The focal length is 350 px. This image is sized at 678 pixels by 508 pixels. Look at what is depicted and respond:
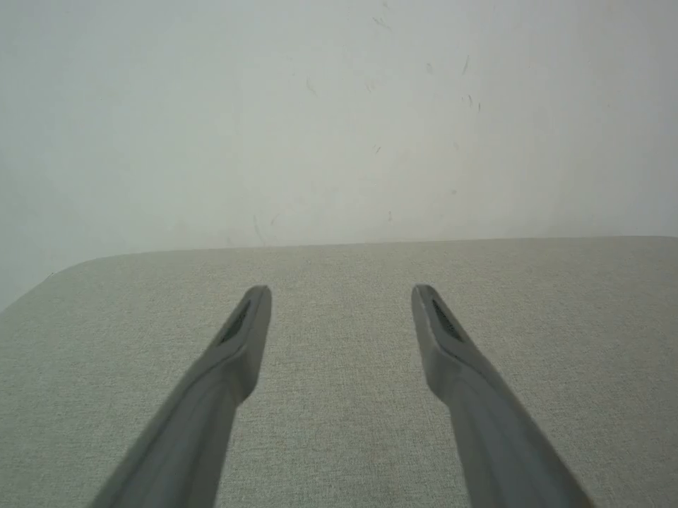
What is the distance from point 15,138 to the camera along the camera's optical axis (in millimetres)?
576

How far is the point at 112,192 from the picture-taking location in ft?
2.066

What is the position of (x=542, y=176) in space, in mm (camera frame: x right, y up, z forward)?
(398, 152, 659)

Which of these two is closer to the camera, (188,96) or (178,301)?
(178,301)

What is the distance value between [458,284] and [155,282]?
0.362 meters

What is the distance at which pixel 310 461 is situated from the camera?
0.735 ft

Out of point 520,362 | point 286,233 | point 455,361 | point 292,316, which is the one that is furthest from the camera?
point 286,233

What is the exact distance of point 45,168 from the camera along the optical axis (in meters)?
0.603

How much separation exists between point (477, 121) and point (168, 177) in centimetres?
56.0

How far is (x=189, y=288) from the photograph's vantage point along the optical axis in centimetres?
41.5

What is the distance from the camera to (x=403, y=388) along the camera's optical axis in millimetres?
264

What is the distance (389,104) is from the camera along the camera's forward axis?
0.586 metres

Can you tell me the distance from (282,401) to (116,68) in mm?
578

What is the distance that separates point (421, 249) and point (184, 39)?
0.481 meters

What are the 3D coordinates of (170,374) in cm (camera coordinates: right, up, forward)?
(-13.7, -9.8, 28.9)

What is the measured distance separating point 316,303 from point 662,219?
32.56 inches

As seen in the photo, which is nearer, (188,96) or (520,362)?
(520,362)

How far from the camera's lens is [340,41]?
1.769 ft

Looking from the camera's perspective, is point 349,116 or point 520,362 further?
point 349,116

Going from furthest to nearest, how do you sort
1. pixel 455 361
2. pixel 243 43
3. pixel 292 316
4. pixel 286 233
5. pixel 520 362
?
pixel 286 233
pixel 243 43
pixel 292 316
pixel 520 362
pixel 455 361

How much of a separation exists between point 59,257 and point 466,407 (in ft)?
2.745

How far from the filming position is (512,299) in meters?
0.355

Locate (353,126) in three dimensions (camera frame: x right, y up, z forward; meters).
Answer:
(0.024, 0.222, 0.600)
